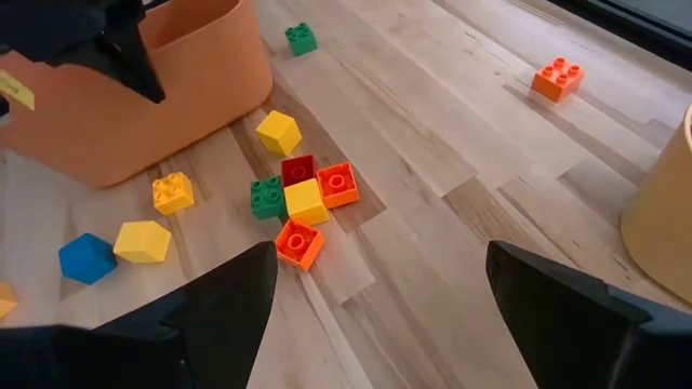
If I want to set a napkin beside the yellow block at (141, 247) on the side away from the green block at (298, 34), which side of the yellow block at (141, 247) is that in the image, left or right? left
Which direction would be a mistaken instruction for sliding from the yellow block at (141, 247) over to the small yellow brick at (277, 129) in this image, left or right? left
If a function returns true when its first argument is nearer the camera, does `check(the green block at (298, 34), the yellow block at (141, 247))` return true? no
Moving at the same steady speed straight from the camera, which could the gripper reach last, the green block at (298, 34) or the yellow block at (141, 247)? the green block
